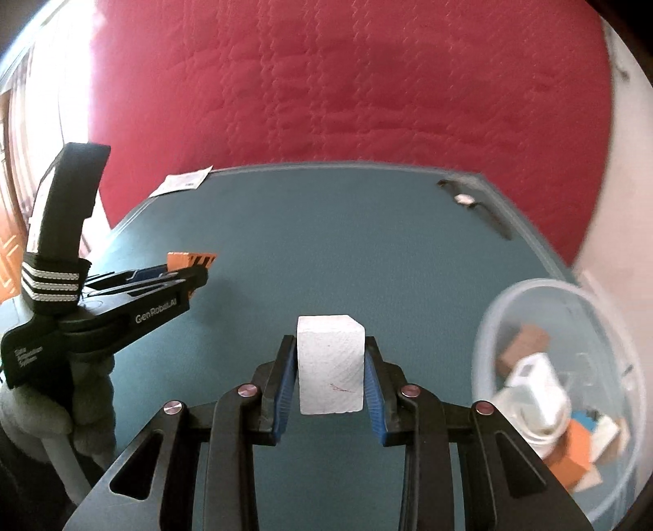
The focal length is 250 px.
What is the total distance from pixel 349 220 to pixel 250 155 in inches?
13.85

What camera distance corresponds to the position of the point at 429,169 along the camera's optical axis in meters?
0.467

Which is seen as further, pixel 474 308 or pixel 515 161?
pixel 515 161

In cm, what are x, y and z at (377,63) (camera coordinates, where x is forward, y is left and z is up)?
(35.8, -9.8, 42.3)

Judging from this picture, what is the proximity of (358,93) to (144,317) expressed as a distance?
0.522 m

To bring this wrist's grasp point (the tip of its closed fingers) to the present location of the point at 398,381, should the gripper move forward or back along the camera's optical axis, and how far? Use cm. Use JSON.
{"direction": "back", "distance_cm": 4.4}

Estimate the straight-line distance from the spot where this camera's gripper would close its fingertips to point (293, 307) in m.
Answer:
0.091

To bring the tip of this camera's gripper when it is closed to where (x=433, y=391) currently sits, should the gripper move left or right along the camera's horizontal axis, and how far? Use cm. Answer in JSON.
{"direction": "right", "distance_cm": 7.2}

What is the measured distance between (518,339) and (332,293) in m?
0.168

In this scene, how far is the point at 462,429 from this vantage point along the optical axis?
61 millimetres

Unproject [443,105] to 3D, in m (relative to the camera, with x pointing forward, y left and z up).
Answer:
(0.393, -0.240, 0.355)

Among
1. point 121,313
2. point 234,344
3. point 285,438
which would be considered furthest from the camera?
point 234,344

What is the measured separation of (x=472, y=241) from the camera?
0.916 ft

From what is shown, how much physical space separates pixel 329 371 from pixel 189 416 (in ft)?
0.207

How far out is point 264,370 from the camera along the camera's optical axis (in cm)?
9.2

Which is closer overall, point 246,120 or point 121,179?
point 246,120

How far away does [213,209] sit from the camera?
365 mm

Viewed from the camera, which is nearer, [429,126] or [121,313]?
[121,313]

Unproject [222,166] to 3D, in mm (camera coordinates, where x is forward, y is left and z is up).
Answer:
(530, 256, 268)

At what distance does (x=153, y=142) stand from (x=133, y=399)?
656 mm

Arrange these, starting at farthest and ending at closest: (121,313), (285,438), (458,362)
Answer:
(458,362) → (285,438) → (121,313)

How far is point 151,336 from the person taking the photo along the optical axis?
0.621 ft

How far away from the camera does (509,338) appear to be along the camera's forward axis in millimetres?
164

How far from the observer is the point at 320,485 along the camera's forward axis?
11.0cm

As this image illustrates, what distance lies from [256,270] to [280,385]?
0.611 ft

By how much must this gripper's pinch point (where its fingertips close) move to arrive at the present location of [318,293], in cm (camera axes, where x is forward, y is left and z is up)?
(9.6, 1.0, 2.2)

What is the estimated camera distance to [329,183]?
0.408 m
